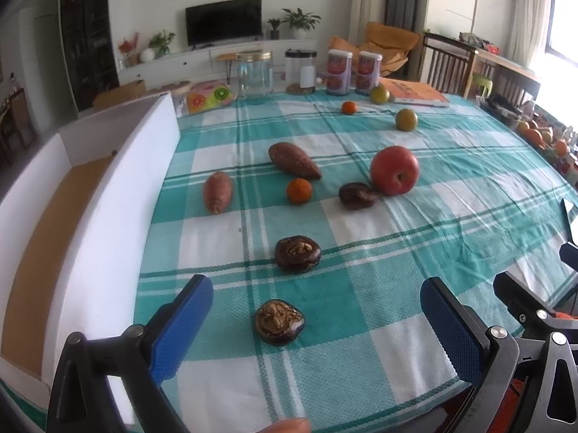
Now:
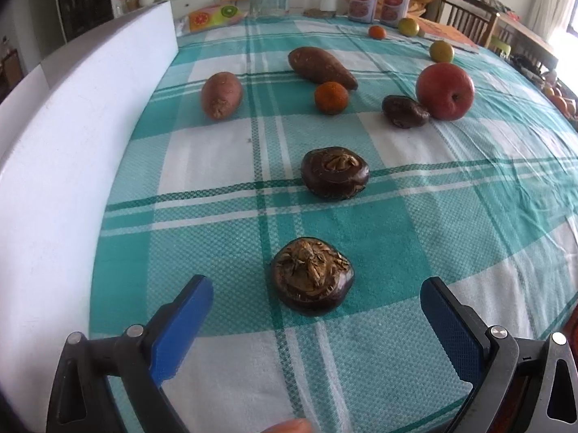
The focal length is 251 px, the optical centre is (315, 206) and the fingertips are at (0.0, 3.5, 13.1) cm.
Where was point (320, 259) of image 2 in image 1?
[281, 313]
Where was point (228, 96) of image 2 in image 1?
[223, 197]
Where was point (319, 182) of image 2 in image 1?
[285, 263]
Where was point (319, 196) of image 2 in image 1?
[286, 271]
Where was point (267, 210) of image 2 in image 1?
[252, 281]
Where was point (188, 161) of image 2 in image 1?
[197, 245]
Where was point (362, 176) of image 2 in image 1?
[314, 257]
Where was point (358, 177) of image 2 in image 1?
[311, 258]
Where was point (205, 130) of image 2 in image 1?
[208, 220]
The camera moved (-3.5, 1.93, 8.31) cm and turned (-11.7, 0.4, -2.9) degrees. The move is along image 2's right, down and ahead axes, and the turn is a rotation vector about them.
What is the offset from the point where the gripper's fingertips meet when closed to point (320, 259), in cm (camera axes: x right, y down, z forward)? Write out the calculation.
Match in image 1: (281, 313)
Lens distortion: too large to triangulate
Estimated depth ≈ 12.1 cm
Right of the camera = (x - centre x) * depth / focal length = (320 - 315) * 12.1 / 251 = 0.2 cm
Down from the camera = (y - centre y) * depth / focal length = (259 - 206) * 12.1 / 251 = 2.6 cm
Offset = (right, down, depth) - fingertips = (0.2, 2.6, 12.1) - (0.0, 3.5, 13.1) = (0.2, -0.9, -1.0) cm
If I closed now, would that point be between the fingertips? maybe
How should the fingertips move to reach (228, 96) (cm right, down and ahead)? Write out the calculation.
Match in image 1: (223, 197)
Lens distortion: too large to triangulate
Estimated depth ≈ 19.0 cm
Right of the camera ≈ -7.4 cm
Down from the camera ≈ -9.3 cm
Offset = (right, down, depth) - fingertips = (-7.4, -9.3, 19.0) - (0.0, 3.5, 13.1) = (-7.4, -12.8, 5.9) cm
If I closed now, would that point be between the fingertips? no
